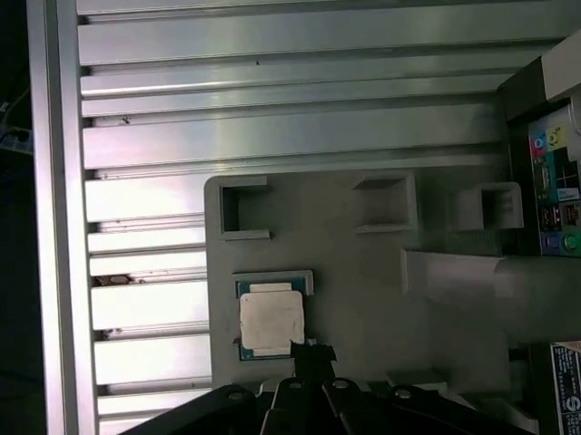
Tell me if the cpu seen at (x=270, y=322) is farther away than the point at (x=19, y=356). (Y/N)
N
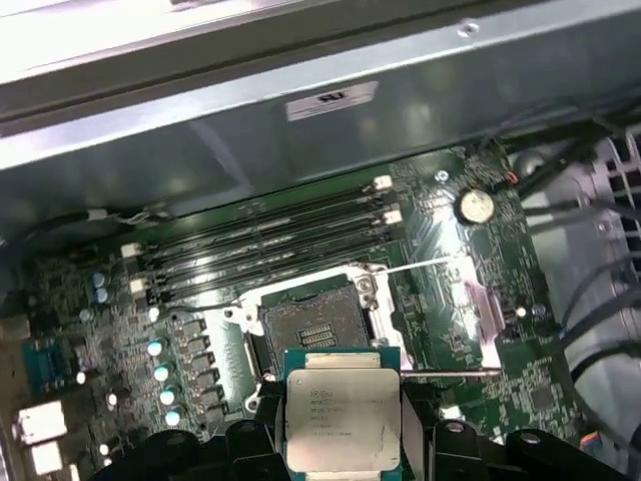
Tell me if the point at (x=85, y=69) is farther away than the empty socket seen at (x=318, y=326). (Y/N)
N
